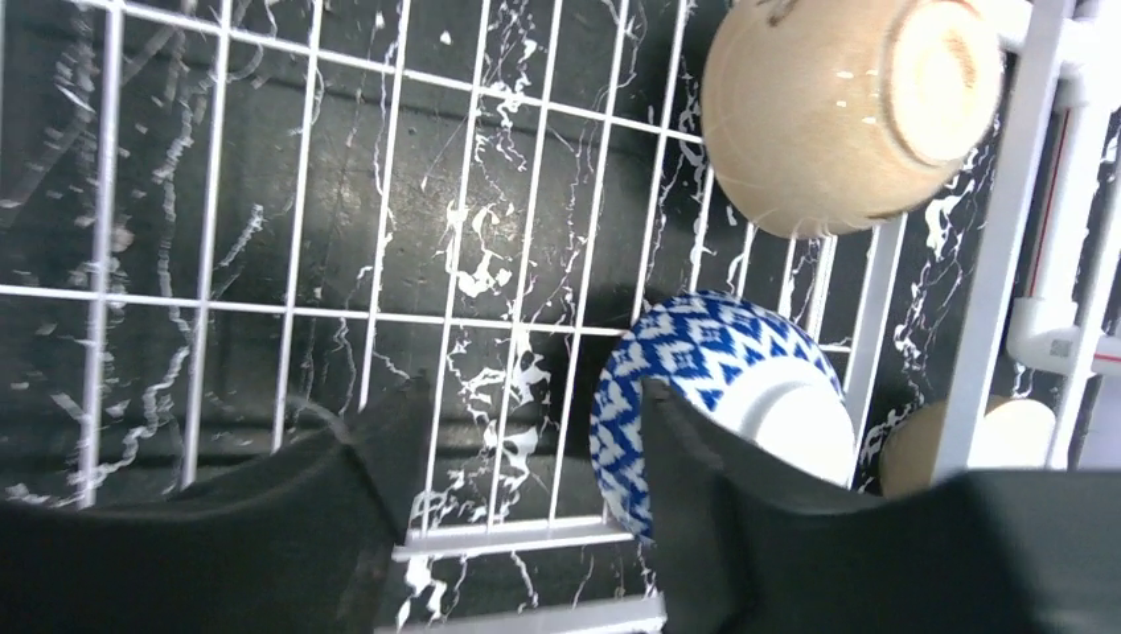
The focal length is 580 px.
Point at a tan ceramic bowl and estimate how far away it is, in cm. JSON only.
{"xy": [850, 86], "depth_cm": 19.5}
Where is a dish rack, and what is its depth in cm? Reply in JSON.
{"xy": [1056, 38], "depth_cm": 22.2}
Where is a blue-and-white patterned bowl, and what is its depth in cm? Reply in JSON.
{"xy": [740, 362], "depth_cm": 21.2}
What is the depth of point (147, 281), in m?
0.212
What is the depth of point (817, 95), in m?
0.201
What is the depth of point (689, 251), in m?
0.300
